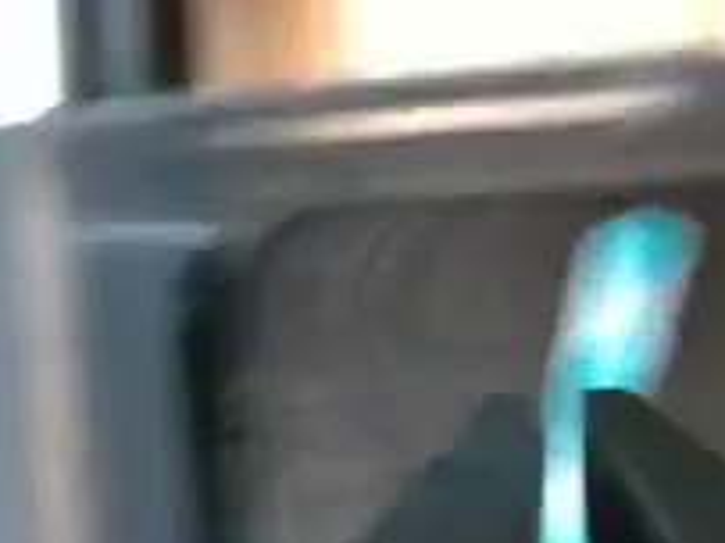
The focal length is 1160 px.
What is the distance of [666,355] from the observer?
0.588ft

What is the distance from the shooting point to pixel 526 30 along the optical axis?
0.186 meters

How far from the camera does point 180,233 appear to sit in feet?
0.686

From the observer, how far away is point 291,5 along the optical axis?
0.202 metres

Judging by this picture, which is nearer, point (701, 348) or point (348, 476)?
point (701, 348)

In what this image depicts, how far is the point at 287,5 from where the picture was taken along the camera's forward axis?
0.663ft

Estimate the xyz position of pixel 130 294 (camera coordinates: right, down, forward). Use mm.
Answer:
(-41, 4, 209)

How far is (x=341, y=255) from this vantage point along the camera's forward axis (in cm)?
20.1

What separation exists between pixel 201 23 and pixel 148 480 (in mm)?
82

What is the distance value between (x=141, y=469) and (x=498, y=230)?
0.254ft

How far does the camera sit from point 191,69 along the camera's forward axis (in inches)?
8.27

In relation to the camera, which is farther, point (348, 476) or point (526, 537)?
point (348, 476)

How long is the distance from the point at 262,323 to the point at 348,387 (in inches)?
0.76

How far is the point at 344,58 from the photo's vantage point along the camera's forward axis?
0.198m

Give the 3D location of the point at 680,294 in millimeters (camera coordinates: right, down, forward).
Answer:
(50, 4, 178)

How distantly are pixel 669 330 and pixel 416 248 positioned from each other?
0.145 ft

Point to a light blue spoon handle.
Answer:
(605, 366)
